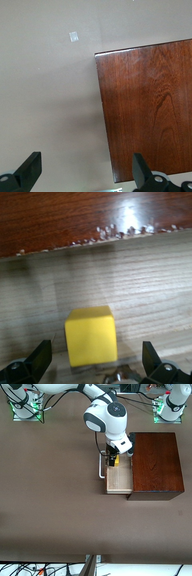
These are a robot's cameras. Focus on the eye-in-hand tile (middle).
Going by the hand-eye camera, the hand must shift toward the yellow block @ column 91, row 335 up.
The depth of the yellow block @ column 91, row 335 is 0.15 meters.
